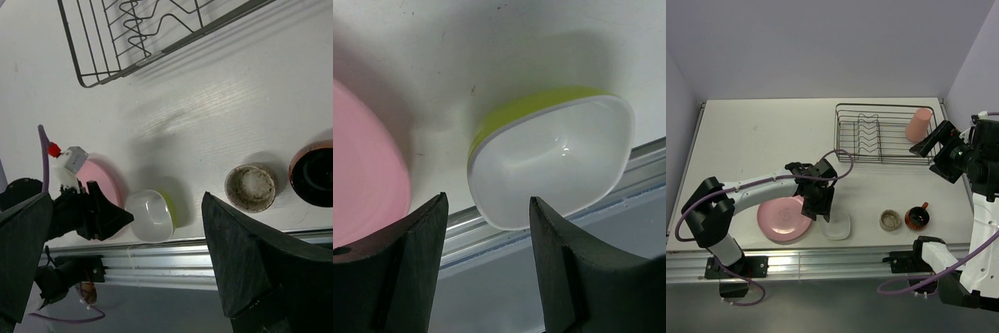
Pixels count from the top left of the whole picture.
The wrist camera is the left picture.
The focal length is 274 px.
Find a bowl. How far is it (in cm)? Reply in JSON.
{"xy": [150, 213], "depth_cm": 56.9}
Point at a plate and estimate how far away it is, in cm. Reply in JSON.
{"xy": [105, 179], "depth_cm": 62.0}
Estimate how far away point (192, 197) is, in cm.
50.1
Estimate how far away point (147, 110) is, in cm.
52.6
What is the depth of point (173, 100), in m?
0.486
